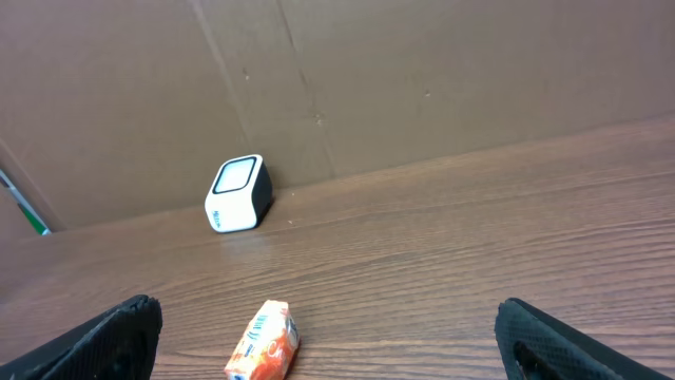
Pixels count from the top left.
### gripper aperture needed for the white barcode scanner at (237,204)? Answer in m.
~0.12 m.

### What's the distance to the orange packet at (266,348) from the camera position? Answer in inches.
~11 in.

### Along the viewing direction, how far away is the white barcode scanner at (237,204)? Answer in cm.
~56 cm.

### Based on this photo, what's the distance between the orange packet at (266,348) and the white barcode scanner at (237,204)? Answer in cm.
~31 cm.

